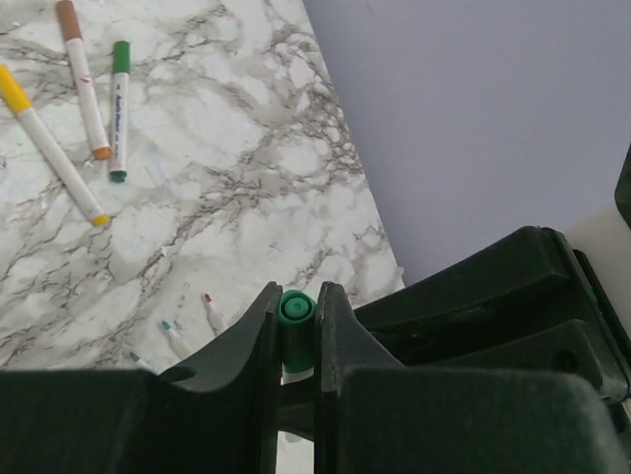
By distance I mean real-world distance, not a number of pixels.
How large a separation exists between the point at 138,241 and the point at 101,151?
0.076m

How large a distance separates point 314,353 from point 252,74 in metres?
0.441

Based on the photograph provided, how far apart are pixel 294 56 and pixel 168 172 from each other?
0.918 feet

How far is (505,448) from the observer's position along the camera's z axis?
3.0 centimetres

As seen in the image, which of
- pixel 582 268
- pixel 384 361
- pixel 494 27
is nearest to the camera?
pixel 384 361

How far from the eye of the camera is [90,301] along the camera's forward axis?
0.320m

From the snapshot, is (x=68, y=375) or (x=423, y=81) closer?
(x=68, y=375)

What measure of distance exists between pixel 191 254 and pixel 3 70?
19.2 centimetres

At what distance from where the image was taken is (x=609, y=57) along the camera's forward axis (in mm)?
492

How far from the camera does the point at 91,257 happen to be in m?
0.326

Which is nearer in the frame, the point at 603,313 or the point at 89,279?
the point at 603,313

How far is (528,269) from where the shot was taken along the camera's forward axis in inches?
5.44

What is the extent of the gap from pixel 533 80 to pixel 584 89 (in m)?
0.059

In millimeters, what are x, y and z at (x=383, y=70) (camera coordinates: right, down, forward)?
(100, -244, 630)

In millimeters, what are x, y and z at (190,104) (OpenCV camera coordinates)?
(-122, -129, 422)

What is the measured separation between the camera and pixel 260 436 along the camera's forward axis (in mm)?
80

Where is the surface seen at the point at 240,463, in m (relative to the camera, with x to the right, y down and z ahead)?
(-0.011, 0.034, 0.065)

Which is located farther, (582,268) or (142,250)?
(142,250)

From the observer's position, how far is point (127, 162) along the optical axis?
1.185 ft

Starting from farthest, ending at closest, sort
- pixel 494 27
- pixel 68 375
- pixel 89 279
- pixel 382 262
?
pixel 382 262, pixel 494 27, pixel 89 279, pixel 68 375

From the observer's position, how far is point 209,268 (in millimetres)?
410

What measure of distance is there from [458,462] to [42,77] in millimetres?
382

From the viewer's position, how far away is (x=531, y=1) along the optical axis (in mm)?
509
